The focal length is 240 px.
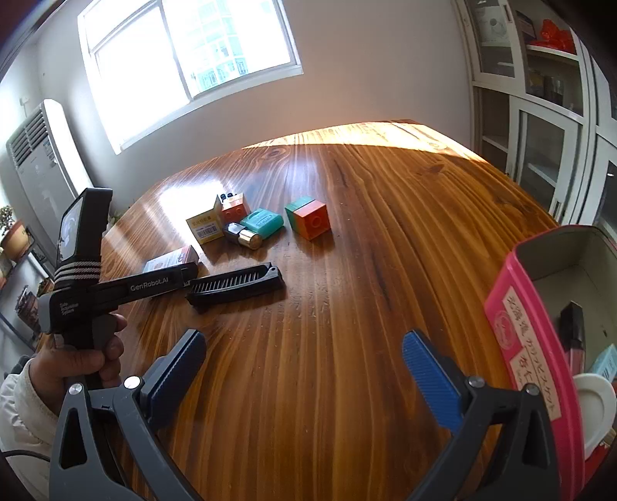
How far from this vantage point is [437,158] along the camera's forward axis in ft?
1.167

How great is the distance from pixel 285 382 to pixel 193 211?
0.254 metres

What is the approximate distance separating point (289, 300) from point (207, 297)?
0.081 meters

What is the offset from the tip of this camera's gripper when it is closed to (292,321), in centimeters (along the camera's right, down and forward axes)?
(-1.0, 1.0, 5.8)

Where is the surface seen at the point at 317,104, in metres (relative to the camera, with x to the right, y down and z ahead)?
(0.072, -0.819, 1.024)

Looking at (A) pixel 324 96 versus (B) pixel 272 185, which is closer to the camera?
(B) pixel 272 185

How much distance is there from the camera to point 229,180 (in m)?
0.485

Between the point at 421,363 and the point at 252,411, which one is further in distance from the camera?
the point at 252,411

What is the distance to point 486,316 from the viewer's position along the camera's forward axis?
14.0 cm

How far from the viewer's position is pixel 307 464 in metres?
0.105

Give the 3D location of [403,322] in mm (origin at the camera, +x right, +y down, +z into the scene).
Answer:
(74, 44, 162)

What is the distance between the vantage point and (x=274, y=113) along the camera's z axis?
1.065 meters

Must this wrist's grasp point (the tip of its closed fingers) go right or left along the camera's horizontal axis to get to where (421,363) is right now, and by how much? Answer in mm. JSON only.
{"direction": "right", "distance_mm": 49}

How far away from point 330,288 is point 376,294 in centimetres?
4.0

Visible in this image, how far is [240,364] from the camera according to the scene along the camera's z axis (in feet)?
0.551

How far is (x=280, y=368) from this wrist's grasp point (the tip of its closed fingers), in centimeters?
5.3

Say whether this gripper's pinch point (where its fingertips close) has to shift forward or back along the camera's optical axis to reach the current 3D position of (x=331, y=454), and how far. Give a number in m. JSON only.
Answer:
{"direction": "back", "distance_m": 0.022}

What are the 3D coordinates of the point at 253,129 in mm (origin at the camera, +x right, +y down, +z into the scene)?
(-273, -728, 1123)

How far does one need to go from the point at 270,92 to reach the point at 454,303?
4.165 ft

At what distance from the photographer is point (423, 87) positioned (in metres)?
0.890

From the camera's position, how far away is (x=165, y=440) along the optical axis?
0.408 feet

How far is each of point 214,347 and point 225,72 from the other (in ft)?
4.758

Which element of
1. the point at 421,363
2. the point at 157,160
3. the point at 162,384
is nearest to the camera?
the point at 162,384

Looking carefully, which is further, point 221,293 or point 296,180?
point 296,180

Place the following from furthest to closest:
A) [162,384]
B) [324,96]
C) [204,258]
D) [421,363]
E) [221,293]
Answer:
1. [324,96]
2. [204,258]
3. [221,293]
4. [421,363]
5. [162,384]

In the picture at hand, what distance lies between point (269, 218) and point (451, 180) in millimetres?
272

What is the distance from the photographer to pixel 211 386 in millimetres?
158
